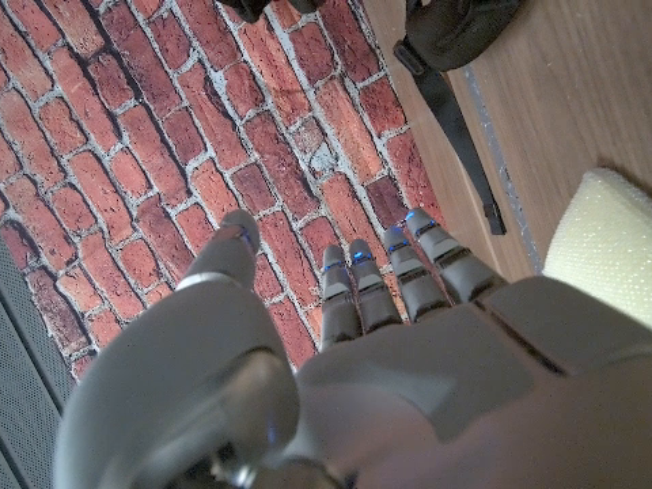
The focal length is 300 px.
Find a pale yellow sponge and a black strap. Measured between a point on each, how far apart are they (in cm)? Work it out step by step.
Pale yellow sponge: pixel (628, 256), depth ≈ 15.5 cm
Black strap: pixel (435, 90), depth ≈ 31.8 cm
Difference across the image ≈ 16.5 cm
Depth difference = 31.8 - 15.5 = 16.3 cm
Straight-line distance = √(difference across the image² + depth difference²) = √(16.5² + 16.3²) = 23.2 cm
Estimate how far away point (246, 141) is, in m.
0.562
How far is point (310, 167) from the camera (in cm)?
56.4
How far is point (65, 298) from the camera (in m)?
0.618
